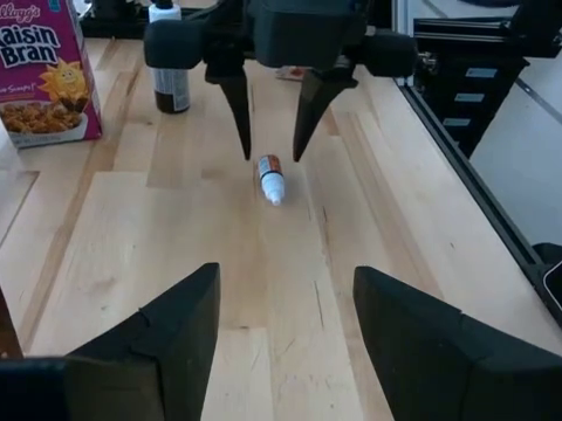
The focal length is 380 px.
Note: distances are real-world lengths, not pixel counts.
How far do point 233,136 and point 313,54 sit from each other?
0.17 meters

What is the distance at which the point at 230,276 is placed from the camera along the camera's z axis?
24.7 cm

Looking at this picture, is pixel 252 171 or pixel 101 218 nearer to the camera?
pixel 101 218

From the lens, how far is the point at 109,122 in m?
0.35

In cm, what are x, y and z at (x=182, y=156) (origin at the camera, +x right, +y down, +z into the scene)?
(-8.8, -4.8, 33.0)

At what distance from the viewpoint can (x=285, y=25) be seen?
0.638 ft

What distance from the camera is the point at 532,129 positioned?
209.4 cm

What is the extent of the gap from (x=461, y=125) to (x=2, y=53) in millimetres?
631

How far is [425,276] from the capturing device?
0.874 ft

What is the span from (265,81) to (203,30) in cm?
20.3

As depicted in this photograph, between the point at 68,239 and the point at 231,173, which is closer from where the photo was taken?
the point at 68,239

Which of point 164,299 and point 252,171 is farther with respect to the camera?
point 252,171

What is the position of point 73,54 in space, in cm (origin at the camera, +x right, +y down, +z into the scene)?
(-16.0, -12.0, 27.9)

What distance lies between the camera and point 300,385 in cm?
20.3

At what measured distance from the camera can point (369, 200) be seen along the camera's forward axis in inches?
12.44

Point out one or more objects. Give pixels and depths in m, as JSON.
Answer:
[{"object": "Raisin Bran box", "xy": [29, 70], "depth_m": 0.274}, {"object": "dark bottle", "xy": [172, 85], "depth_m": 0.358}]

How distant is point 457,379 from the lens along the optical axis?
2.51 inches

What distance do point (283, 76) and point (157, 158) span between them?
0.20 meters
